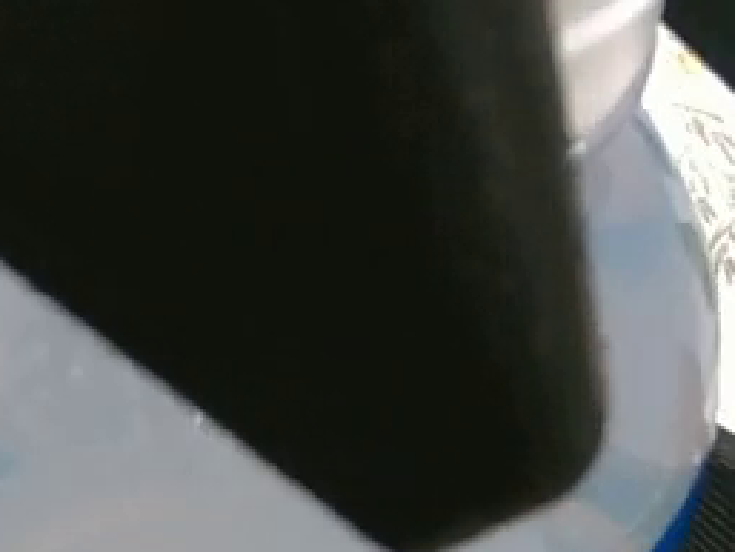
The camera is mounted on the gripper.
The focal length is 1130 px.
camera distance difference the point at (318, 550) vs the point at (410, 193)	3.1 cm
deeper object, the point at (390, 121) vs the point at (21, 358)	the point at (21, 358)
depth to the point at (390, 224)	3.4 cm
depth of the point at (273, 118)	3.3 cm
